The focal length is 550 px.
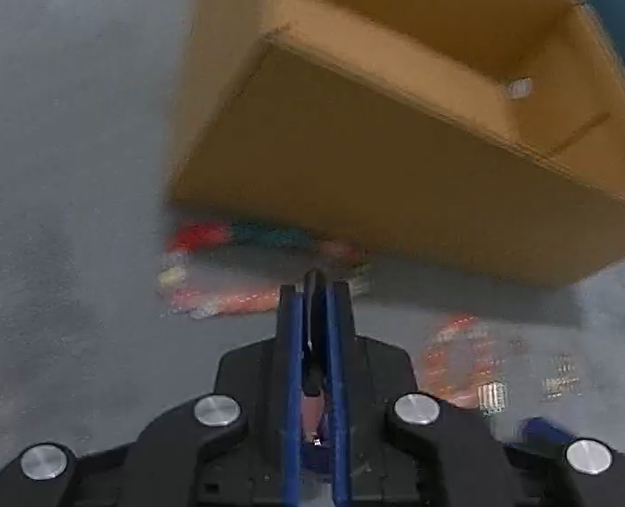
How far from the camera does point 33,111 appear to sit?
0.732 ft

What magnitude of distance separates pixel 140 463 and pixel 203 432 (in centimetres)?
1.1

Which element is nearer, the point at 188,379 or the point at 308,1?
the point at 188,379

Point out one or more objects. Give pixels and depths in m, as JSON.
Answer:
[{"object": "box", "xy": [394, 142], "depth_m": 0.212}]

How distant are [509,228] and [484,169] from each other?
0.066 meters

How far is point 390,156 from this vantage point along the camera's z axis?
0.220 meters

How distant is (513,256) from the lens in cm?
31.8

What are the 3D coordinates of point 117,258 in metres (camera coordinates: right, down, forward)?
(-0.080, 0.004, 0.219)

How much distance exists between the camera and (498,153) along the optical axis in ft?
0.716

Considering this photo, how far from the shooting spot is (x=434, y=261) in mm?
315

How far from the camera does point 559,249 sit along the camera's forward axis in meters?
0.312

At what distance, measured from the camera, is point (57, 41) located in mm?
246

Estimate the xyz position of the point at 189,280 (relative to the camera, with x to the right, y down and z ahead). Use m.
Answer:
(-0.052, 0.012, 0.232)

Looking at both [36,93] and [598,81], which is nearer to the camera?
[36,93]

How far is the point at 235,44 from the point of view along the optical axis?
0.640 ft

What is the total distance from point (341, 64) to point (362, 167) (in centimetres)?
5.8

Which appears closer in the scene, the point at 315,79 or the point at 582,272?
the point at 315,79

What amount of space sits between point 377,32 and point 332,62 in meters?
0.252
